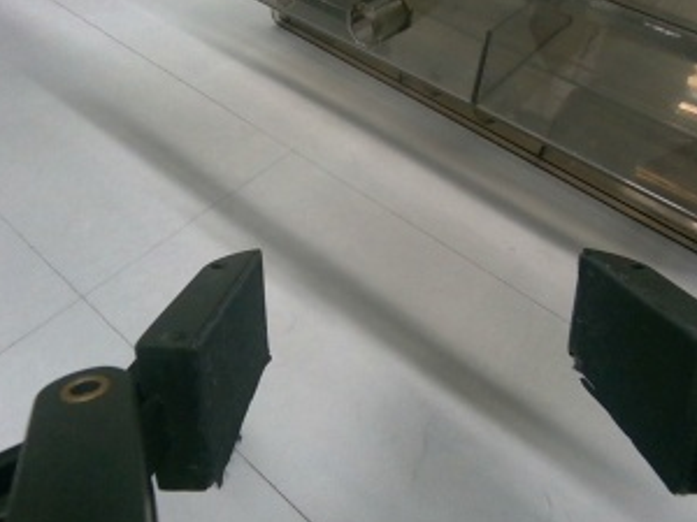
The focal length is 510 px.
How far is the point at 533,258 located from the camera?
0.172 m

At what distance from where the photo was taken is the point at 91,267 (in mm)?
168

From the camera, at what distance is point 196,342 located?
6.8cm

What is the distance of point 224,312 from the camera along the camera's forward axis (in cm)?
7.6

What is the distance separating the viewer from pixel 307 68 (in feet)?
0.776

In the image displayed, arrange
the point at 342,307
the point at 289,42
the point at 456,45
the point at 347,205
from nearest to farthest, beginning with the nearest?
the point at 456,45, the point at 342,307, the point at 347,205, the point at 289,42

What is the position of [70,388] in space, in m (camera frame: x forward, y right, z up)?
(0.067, -0.036, -0.017)

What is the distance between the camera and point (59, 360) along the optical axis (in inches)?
5.83

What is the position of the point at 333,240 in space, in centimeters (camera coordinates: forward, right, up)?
(17.5, -0.5, 0.7)

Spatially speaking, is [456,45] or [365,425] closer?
[456,45]

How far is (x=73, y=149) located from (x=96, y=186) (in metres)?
0.025

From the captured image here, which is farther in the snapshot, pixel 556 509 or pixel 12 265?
pixel 12 265

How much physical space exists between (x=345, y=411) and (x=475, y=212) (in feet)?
0.289

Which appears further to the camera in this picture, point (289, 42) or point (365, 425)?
point (289, 42)

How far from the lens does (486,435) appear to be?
0.137m

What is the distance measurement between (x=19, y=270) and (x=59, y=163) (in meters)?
0.050

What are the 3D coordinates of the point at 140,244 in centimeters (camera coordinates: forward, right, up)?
(17.3, -7.0, 0.6)

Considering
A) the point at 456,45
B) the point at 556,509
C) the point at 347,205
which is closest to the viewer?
the point at 456,45

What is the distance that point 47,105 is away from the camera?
8.52 inches

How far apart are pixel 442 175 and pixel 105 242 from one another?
4.86 inches

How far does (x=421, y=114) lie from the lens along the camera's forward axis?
0.217 m

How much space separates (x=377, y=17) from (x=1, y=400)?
0.139 meters

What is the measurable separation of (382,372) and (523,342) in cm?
4.5
